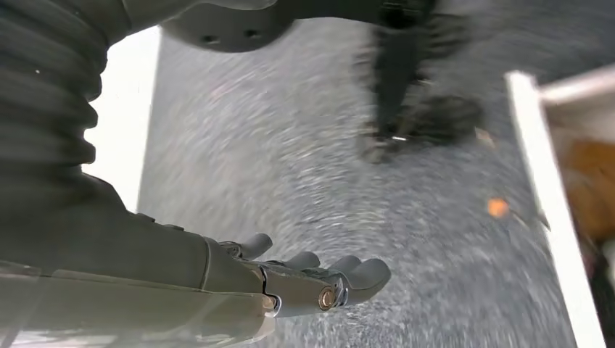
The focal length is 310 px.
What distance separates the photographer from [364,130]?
59.7cm

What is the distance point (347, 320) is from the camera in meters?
0.543
